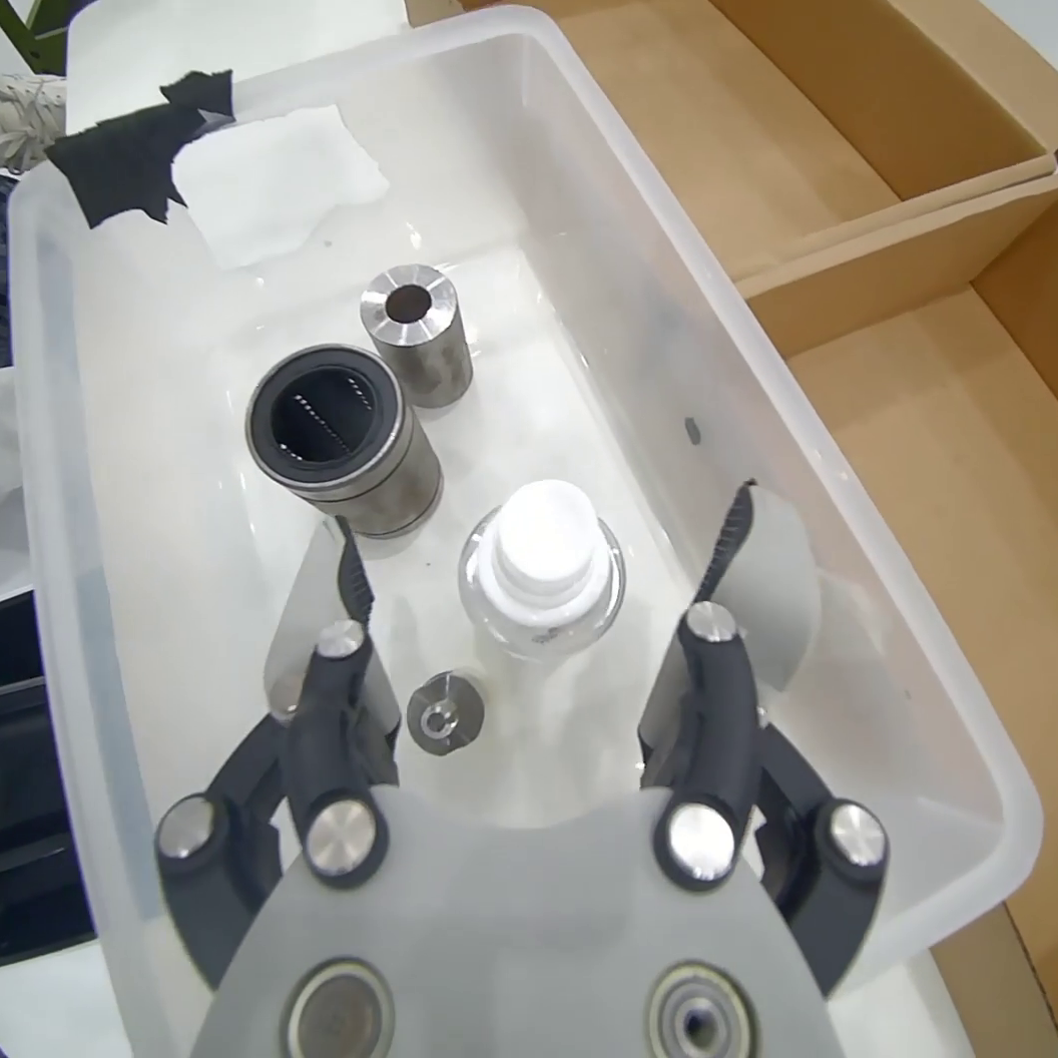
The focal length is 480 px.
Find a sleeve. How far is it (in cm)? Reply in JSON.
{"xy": [418, 337], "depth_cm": 18.1}
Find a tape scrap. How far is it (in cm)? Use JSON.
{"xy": [134, 160], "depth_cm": 15.4}
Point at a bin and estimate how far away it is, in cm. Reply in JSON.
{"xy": [618, 121], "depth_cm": 14.6}
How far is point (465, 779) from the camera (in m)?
0.188
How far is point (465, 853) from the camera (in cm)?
5.6
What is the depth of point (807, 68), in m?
0.270
